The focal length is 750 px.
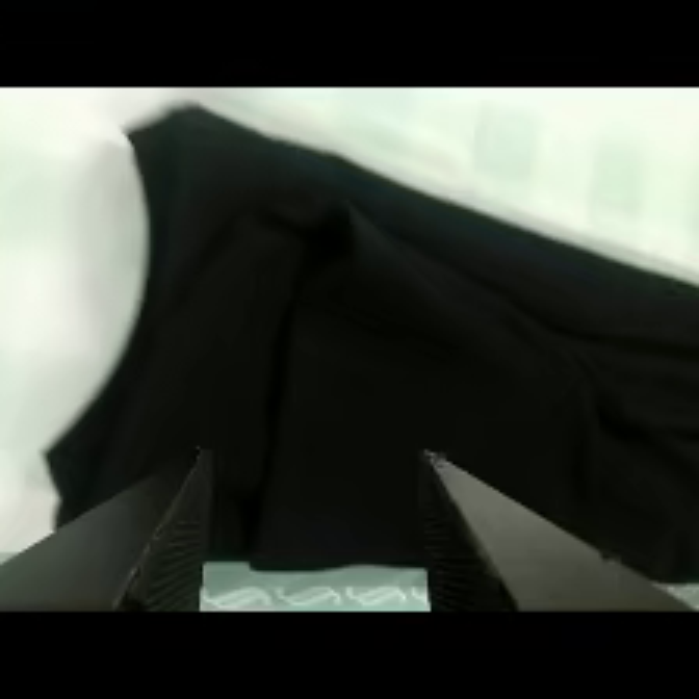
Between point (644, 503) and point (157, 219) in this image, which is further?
point (644, 503)

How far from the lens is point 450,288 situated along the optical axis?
14.23 inches

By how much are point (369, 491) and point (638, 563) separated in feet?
0.58

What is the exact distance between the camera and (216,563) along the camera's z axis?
12.54 inches

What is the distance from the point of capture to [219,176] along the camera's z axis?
31.4 cm

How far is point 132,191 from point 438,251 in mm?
145

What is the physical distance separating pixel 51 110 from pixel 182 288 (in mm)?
83

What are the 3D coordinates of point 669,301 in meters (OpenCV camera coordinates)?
(0.194, -0.034, 0.424)

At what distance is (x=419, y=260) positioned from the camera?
1.161 ft

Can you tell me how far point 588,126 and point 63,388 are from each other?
0.30 metres

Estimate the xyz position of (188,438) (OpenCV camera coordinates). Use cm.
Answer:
(-5.7, 3.2, 31.1)

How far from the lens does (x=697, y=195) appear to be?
433 mm

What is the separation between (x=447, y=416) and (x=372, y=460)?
0.05 meters

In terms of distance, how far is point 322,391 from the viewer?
33.6 cm

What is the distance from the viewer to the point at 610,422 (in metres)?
0.41

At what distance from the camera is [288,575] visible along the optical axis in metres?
0.33

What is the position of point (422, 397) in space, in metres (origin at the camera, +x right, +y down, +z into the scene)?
(0.046, 0.017, 0.359)

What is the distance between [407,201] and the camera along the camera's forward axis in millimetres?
353

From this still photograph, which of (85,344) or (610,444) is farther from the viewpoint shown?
(610,444)
